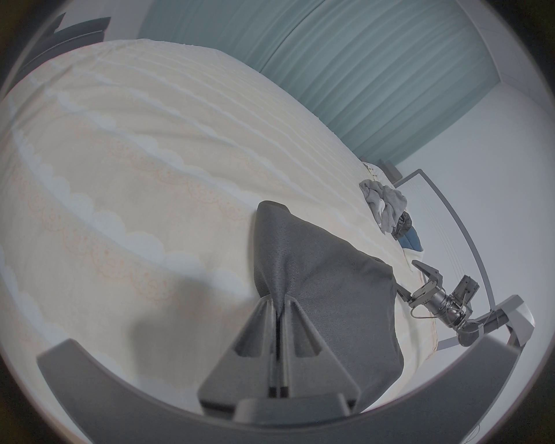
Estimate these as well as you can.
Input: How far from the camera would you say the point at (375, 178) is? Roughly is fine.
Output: roughly 42 inches
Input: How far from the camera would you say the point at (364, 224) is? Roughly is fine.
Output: roughly 13 inches
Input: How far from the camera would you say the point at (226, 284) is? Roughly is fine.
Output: roughly 4 inches
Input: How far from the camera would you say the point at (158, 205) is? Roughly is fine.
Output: roughly 4 inches
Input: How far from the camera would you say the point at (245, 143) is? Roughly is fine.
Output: roughly 7 inches
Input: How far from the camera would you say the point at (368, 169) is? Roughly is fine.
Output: roughly 46 inches
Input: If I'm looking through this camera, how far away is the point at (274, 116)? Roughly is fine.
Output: roughly 13 inches
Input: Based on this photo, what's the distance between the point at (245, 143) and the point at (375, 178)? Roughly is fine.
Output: roughly 49 inches
